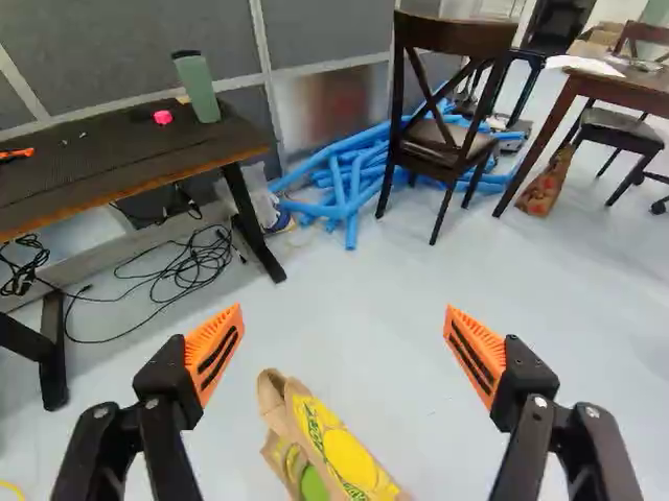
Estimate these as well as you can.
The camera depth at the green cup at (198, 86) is 76.1 cm.
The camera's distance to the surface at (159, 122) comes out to 81.5 cm.
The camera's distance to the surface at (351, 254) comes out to 131.1 cm.
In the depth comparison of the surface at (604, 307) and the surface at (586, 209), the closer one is the surface at (604, 307).
